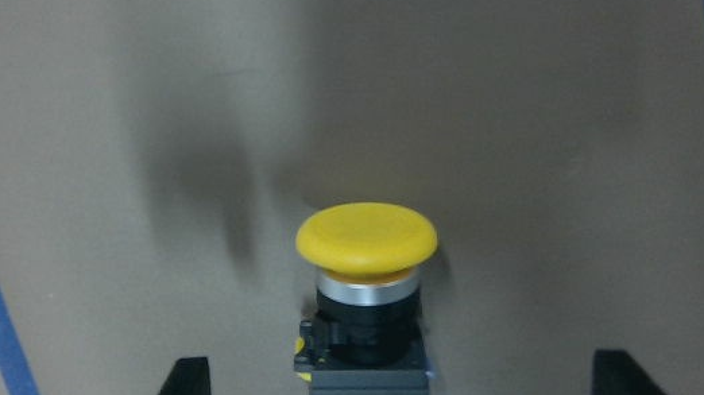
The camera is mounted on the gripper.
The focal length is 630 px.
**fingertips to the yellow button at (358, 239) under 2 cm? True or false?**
False

